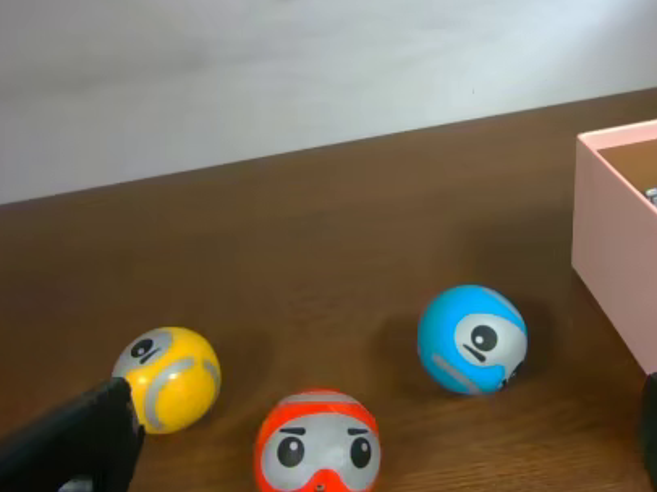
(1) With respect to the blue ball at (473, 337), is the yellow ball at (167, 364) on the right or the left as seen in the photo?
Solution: Left
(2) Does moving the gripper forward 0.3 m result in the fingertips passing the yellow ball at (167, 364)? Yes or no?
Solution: Yes
